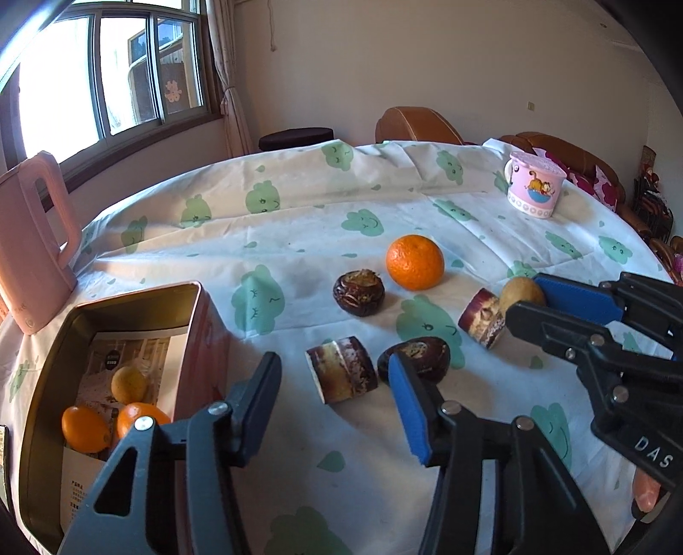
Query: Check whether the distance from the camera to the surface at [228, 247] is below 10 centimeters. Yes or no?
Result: no
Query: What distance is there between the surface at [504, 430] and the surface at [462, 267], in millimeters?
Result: 179 millimeters
